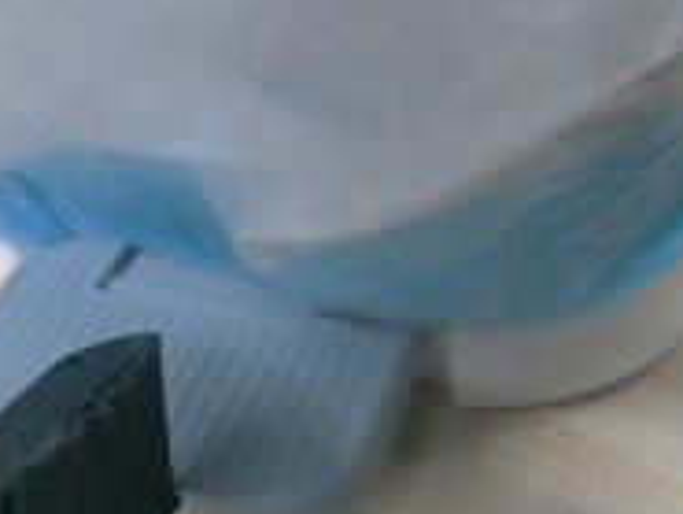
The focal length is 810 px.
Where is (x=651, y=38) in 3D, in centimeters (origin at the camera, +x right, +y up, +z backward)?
(2.6, 1.9, -6.8)

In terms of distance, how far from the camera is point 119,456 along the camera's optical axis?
0.077 m

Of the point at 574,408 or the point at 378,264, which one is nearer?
the point at 378,264

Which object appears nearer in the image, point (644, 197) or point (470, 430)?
point (644, 197)

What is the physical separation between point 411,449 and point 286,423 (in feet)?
0.154

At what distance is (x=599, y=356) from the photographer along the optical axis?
126 millimetres

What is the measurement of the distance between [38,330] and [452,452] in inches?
2.72

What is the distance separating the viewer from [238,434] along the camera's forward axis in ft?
0.316

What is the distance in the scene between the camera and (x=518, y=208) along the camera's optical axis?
8.6 centimetres

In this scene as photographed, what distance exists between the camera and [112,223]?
4.36 inches

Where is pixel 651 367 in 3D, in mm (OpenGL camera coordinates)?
(56, -20, -140)

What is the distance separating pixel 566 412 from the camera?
0.449 ft

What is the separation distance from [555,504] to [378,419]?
0.161 feet

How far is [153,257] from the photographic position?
115 millimetres

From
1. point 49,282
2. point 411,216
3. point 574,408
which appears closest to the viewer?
point 411,216

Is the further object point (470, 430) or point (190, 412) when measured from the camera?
point (470, 430)

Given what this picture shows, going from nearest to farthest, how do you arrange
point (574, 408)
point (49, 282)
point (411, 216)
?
point (411, 216) < point (49, 282) < point (574, 408)

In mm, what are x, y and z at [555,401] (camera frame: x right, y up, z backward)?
(37, -25, -135)

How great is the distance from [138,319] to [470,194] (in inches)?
1.93

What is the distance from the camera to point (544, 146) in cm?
7.8

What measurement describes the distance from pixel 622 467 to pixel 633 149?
67 mm

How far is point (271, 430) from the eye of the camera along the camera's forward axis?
0.314 ft

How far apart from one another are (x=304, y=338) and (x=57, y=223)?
0.046 metres
